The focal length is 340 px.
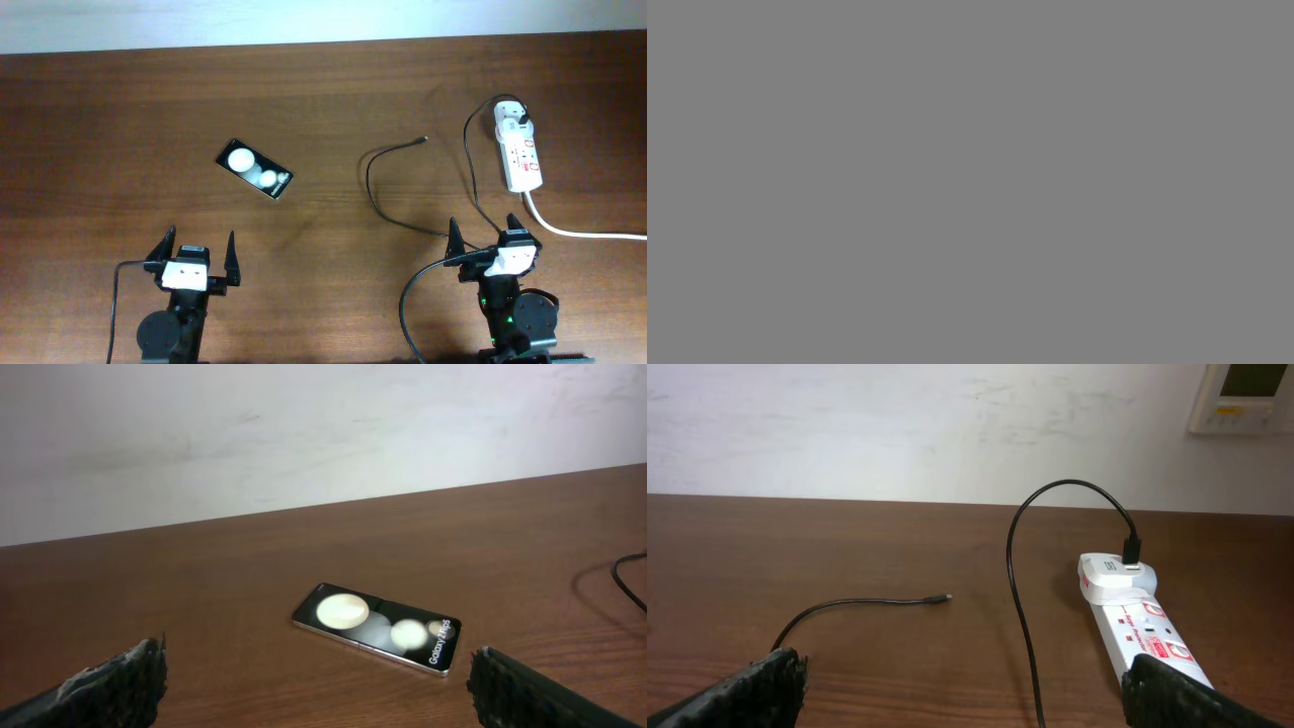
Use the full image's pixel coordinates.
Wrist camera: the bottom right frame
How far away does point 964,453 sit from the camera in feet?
1.91

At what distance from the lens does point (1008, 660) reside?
31.4 centimetres

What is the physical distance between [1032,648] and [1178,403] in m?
0.47

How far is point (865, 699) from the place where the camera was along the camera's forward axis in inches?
10.83

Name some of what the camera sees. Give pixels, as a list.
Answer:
- cable (1018,602)

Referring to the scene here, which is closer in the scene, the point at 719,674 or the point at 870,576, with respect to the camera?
the point at 719,674

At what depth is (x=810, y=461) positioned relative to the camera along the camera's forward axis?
23.50 inches

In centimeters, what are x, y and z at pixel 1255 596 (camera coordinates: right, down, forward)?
(34.1, 6.1, 40.8)

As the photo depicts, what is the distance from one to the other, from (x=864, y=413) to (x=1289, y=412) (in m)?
0.67

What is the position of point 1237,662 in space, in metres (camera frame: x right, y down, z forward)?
(0.249, 0.109, 0.319)

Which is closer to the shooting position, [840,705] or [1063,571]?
[840,705]

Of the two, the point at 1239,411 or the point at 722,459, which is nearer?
the point at 1239,411

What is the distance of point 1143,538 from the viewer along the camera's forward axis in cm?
52.9

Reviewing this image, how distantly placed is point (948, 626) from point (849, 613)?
109mm

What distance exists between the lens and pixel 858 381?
53.2 cm

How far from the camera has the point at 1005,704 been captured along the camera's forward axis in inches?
10.84

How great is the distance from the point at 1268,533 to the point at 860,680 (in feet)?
2.15

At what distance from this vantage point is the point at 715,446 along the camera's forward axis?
0.59 metres
